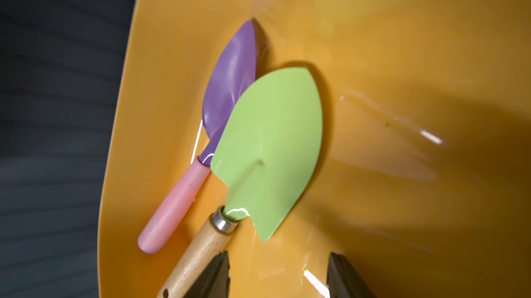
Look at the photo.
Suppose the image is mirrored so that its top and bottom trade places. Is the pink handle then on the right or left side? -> left
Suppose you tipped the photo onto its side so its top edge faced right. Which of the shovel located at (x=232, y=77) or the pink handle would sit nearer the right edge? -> the shovel
